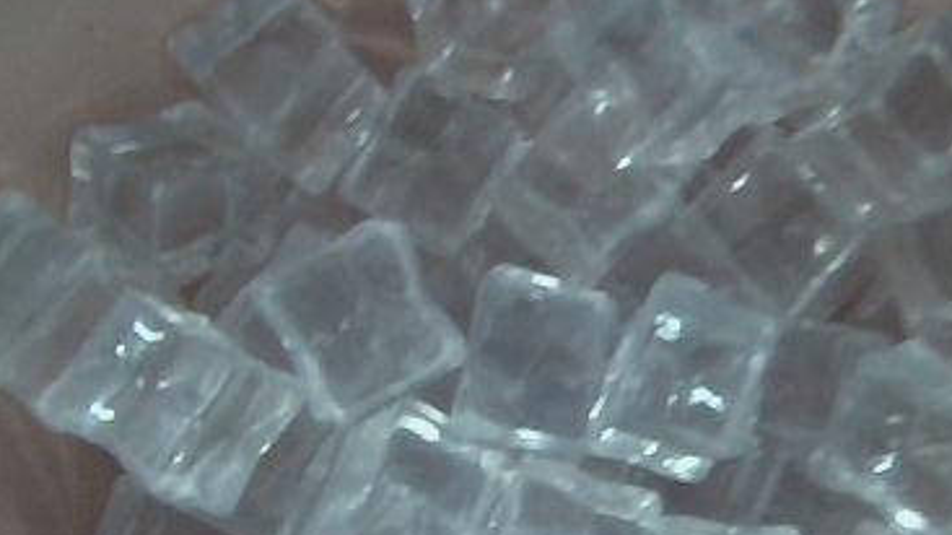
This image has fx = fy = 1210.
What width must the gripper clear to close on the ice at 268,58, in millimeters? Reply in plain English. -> The real width of the ice at 268,58 is roughly 19 mm.
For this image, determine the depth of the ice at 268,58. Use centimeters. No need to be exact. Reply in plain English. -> From where the picture was taken, the ice at 268,58 is about 17 cm away.
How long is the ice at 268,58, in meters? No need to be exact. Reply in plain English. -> The actual length of the ice at 268,58 is close to 0.03 m.
